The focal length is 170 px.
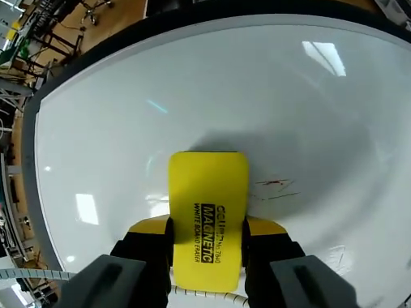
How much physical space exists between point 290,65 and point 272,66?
0.051 ft

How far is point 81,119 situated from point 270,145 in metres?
0.21

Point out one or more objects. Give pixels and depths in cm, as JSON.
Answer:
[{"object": "yellow eraser", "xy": [208, 214], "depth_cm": 9.2}]

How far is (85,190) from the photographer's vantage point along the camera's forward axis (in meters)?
0.16

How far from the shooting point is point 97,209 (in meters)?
0.16

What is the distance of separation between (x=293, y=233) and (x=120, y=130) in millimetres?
180

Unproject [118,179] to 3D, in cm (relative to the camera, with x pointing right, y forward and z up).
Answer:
(-8.5, 15.0, -2.5)

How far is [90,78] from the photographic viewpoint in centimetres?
16.4

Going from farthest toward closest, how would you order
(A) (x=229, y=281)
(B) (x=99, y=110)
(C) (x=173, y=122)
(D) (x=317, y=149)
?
1. (B) (x=99, y=110)
2. (C) (x=173, y=122)
3. (D) (x=317, y=149)
4. (A) (x=229, y=281)

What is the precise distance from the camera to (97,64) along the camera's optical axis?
0.16 meters

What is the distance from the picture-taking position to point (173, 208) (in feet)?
0.31

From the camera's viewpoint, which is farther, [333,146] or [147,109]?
[147,109]

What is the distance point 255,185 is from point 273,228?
0.04 metres

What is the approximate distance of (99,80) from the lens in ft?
0.52

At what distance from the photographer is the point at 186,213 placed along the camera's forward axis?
93 millimetres

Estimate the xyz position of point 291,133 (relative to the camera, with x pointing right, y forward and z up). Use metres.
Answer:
(0.064, 0.116, 0.015)

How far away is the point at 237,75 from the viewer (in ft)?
0.41

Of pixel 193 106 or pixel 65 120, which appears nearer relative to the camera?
pixel 193 106
